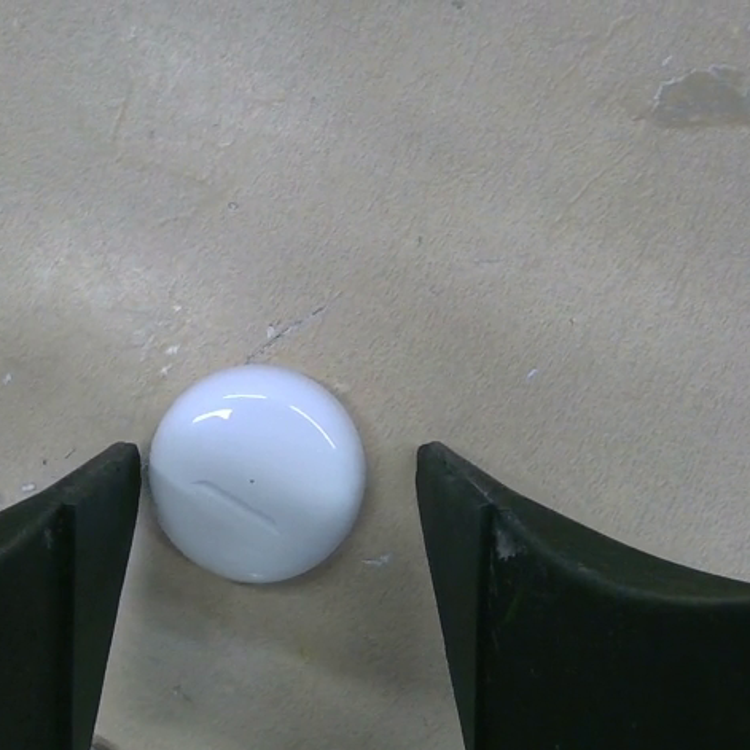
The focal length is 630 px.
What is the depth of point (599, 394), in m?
0.150
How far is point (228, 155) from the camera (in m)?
0.153
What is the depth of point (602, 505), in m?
0.151
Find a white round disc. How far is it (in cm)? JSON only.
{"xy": [260, 475], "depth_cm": 13.8}
